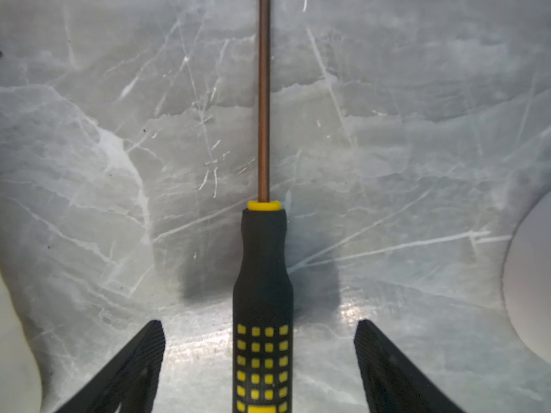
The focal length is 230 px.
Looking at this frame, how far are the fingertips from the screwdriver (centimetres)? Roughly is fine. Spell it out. Two centimetres.
